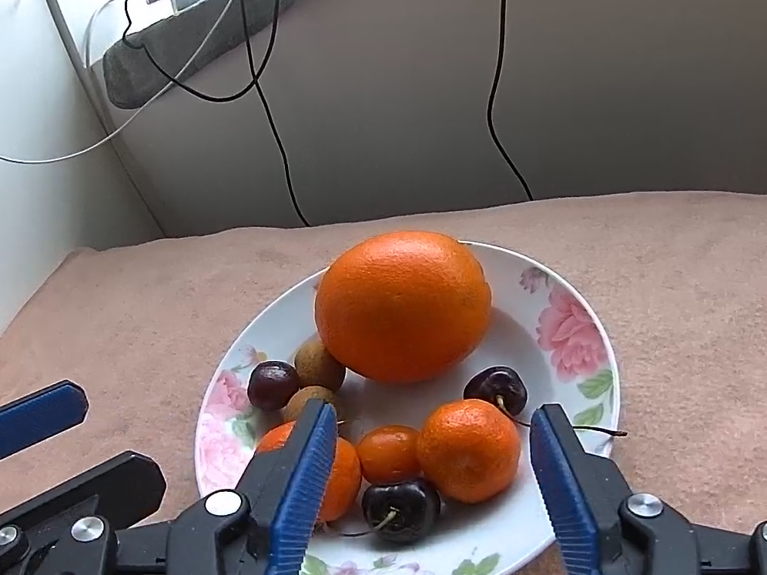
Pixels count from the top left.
- With image rows numbered from the top starting at zero, is the row number of the orange fruit at pixel x=406, y=302 smaller than that of the dark cherry at pixel x=401, y=513?
- Yes
- If a gripper can open just wide enough to grasp the orange fruit at pixel x=406, y=302, can it open wide enough to grasp the dark cherry at pixel x=401, y=513?
- Yes
- Would the gripper need to open less wide for the dark cherry at pixel x=401, y=513 than for the orange fruit at pixel x=406, y=302?
- Yes
